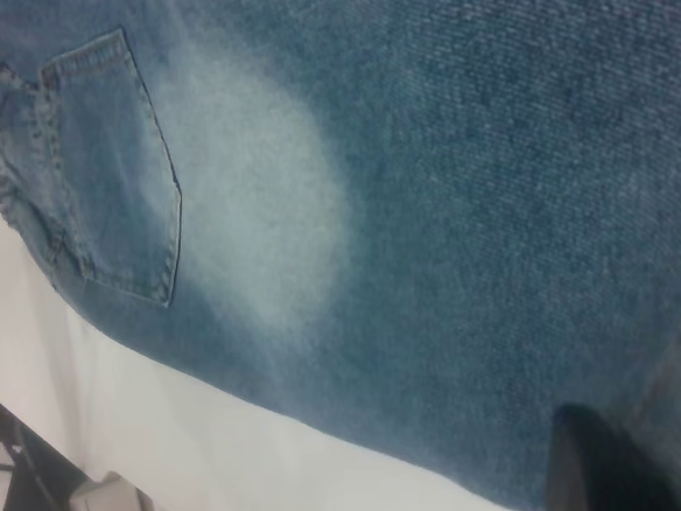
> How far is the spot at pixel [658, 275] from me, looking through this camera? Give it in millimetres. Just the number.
143
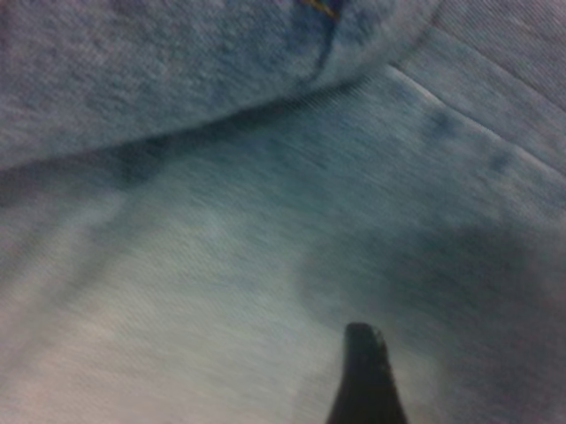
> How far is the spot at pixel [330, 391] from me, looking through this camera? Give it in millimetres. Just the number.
175
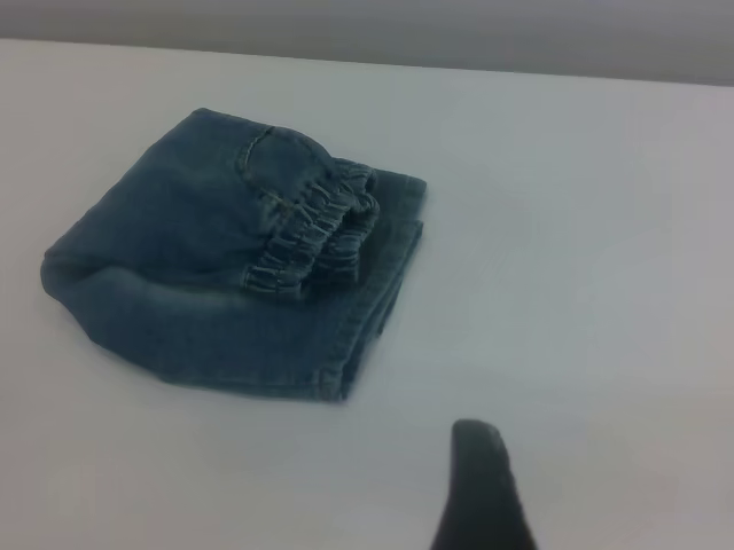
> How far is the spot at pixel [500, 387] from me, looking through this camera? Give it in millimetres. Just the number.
502
